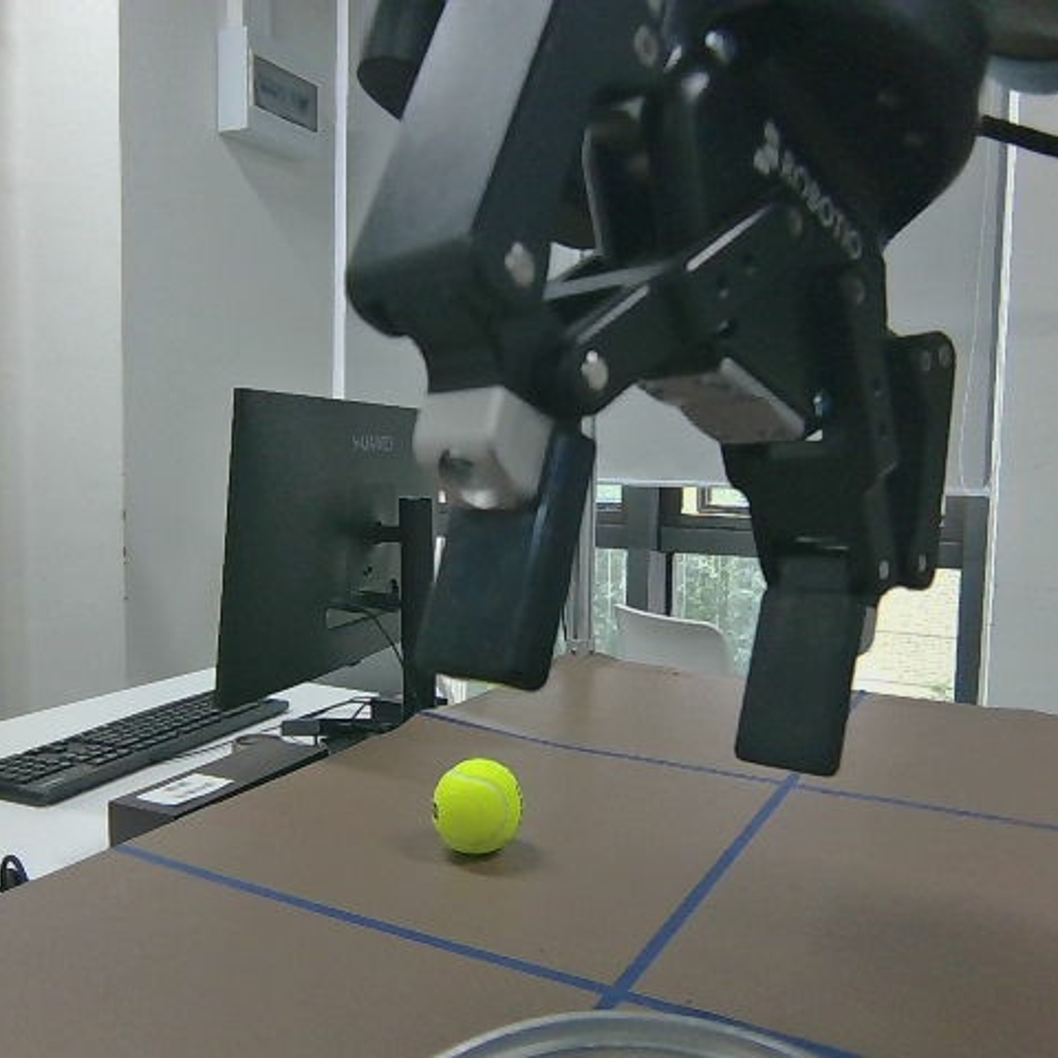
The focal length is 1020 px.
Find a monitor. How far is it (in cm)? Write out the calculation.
Location: (327, 563)
Opposite edges: (325, 673), (338, 400)
Apparent size = √((338 − 325)² + (673 − 400)²) = 273 px
Real size ≈ 30.8 cm
Distance = focal length × real size / apparent size = 1020 × 30.8 / 273 = 115.1 cm
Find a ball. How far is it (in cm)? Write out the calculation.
Location: (479, 803)
Opposite edges: (477, 759), (477, 854)
Apparent size = 854 − 759 = 95 px
Real size ≈ 6.6 cm
Distance = focal length × real size / apparent size = 1020 × 6.6 / 95 = 70.9 cm
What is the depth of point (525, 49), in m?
0.160
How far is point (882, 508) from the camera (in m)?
0.232
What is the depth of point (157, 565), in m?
2.299
